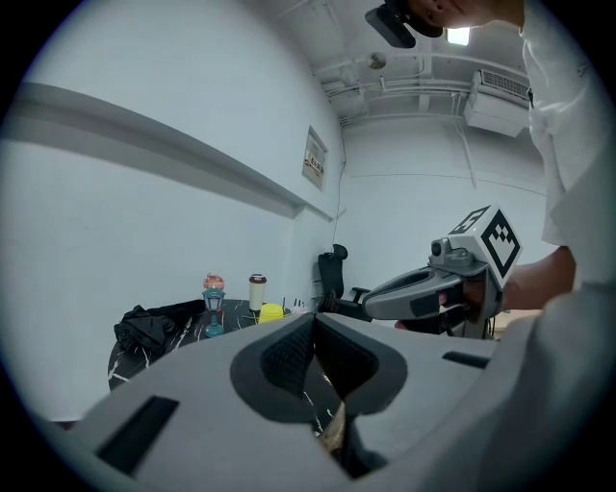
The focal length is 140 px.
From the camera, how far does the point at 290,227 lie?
135.6 centimetres

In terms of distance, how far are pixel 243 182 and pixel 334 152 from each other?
4.643 feet

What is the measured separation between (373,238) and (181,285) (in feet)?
6.03

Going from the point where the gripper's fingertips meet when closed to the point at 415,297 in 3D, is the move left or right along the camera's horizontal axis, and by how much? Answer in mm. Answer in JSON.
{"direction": "right", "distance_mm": 82}

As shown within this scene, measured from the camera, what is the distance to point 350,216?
1855mm

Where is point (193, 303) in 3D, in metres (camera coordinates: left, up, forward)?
(0.568, -0.299, 0.562)

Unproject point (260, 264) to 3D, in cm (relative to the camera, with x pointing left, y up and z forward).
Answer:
(38.6, -17.5, 106.6)

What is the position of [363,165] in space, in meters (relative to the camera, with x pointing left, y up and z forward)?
(-0.737, 1.073, 1.836)

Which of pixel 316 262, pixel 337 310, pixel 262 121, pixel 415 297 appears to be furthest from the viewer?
pixel 316 262

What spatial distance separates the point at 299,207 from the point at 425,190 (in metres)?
1.52

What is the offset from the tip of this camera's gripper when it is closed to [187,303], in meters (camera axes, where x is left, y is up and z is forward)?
(0.587, -0.235, 0.418)

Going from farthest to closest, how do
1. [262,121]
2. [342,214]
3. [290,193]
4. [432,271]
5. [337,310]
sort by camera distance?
[342,214]
[337,310]
[290,193]
[262,121]
[432,271]

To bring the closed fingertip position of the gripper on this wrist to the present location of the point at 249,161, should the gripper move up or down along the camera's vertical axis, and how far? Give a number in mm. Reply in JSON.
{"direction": "up", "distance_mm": 495}

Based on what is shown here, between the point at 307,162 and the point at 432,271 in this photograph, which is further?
the point at 307,162

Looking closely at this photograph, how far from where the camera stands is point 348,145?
1.95 metres

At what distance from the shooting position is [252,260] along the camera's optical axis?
39.26 inches

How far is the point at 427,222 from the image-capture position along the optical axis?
1407mm

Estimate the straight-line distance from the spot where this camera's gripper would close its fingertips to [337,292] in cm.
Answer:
163.2

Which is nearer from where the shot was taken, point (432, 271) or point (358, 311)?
point (432, 271)

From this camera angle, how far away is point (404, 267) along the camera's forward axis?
59.14 inches

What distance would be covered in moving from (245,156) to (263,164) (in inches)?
5.13

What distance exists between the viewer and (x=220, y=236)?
2.527 ft

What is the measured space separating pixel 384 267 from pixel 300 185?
1.32m

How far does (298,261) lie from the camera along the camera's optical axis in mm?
1365

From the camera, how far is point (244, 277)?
3.088 feet

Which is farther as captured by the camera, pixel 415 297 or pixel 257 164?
pixel 257 164

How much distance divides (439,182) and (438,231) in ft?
2.01
